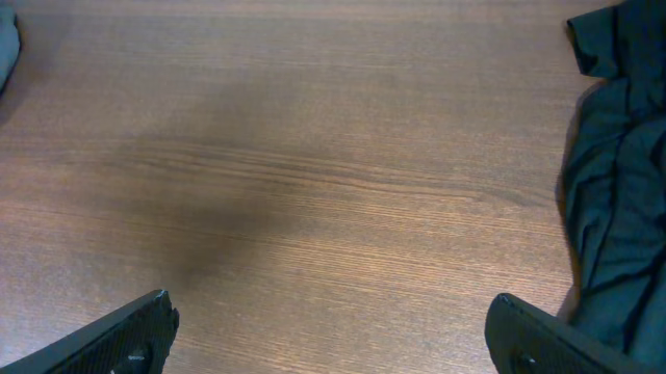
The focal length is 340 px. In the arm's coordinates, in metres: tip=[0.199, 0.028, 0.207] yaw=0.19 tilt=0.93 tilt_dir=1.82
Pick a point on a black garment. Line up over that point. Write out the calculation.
Black garment: pixel (616, 166)
Where the gripper would land: (349, 349)
Offset right in the picture ≈ 0.268 m
Offset up in the picture ≈ 0.162 m
Picture right, in the arm's axes = (cos(yaw), sin(yaw)) = (cos(0.19), sin(0.19)) = (0.982, 0.189)
Picture up, in the arm's axes = (-sin(yaw), cos(yaw)) = (-0.189, 0.982)
Move = offset right × picture right + offset up × picture up = 0.268 × (0.982, 0.189) + 0.162 × (-0.189, 0.982) = (0.233, 0.210) m
Goal = tip + move = (0.199, 0.028) + (0.233, 0.210) = (0.432, 0.238) m
Length of the move = √(0.233² + 0.210²) = 0.314 m
Lined up before the move (within 0.02 m)? 0.314 ≥ 0.02, so no
